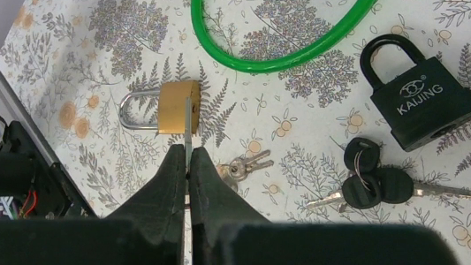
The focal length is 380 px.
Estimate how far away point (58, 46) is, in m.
0.584
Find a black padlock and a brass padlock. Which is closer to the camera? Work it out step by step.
Black padlock: at (426, 105), depth ≈ 26.3 cm
Brass padlock: at (170, 96), depth ≈ 41.3 cm
Depths: 26.3 < 41.3
Closer: black padlock
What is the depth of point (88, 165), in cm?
49.6
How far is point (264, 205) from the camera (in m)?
0.348
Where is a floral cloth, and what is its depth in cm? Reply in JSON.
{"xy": [101, 41], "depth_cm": 52.6}
